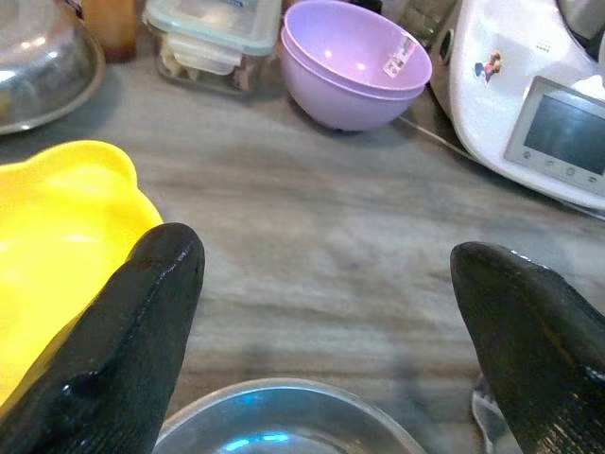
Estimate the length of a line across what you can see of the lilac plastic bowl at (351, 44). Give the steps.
Physical size ≈ 14.0 cm
Edge pixels: (285, 16), (429, 78)
Size in the image = √((429 - 285)² + (78 - 16)²) = 157 px
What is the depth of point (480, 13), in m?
0.357
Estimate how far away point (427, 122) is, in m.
0.438
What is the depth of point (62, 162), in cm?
19.8
